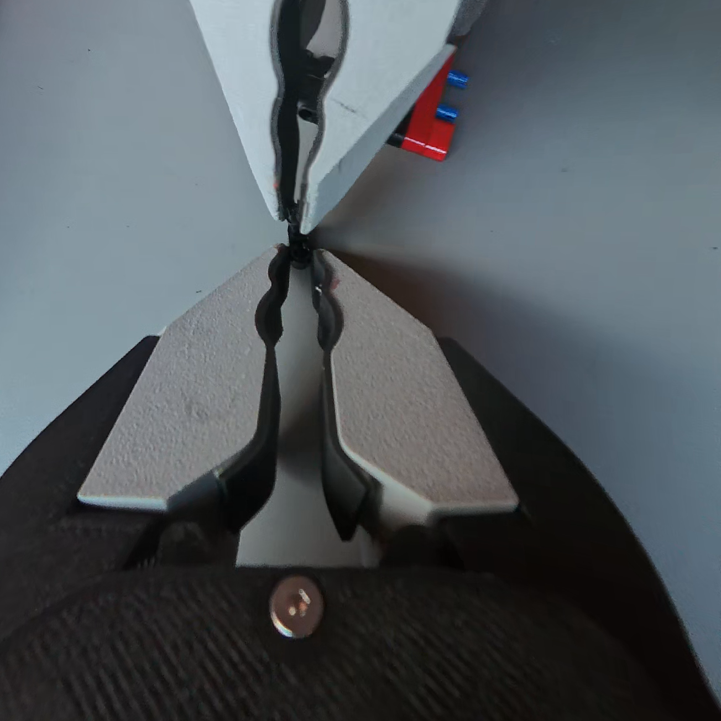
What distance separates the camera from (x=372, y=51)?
89 millimetres

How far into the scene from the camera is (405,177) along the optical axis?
6.26 inches

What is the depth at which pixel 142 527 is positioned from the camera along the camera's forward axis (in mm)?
62

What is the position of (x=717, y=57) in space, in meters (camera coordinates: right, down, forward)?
(0.146, -0.127, 0.188)

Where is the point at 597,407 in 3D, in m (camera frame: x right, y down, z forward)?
(0.077, 0.013, 0.164)

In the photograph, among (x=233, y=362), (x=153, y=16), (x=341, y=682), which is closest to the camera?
(x=341, y=682)

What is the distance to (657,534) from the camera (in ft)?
0.54

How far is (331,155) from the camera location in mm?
107

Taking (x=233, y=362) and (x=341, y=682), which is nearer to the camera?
(x=341, y=682)

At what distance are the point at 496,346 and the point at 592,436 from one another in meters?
0.04

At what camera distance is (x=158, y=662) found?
0.159ft

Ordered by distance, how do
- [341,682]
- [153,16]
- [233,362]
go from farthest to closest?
[153,16]
[233,362]
[341,682]

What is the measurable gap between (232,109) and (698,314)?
17.3 cm

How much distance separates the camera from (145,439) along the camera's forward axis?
7.2cm

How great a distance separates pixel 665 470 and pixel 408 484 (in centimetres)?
13.2

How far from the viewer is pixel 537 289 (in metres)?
0.16

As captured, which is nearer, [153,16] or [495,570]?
[495,570]

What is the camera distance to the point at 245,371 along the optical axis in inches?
3.36

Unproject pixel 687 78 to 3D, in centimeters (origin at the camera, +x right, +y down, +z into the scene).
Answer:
(13.1, -11.6, 18.5)

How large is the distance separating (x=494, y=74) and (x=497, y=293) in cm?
8.9

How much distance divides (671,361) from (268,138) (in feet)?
0.51

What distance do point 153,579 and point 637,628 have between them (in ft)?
0.18
